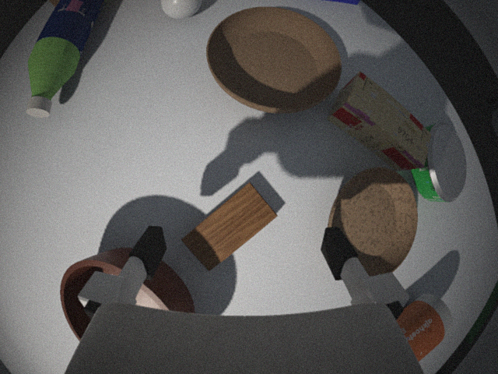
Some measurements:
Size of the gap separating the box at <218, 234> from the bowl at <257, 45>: 5.4 cm
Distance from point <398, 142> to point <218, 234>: 15.9 cm
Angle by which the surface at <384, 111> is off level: 0 degrees
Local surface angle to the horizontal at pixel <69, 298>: 89 degrees
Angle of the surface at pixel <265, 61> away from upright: 90 degrees
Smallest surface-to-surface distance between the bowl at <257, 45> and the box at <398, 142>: 1.0 cm
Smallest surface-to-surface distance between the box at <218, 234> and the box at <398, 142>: 8.9 cm
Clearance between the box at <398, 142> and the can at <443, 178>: 0.6 cm
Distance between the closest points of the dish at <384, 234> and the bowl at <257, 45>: 6.2 cm
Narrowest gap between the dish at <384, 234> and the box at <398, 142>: 1.3 cm
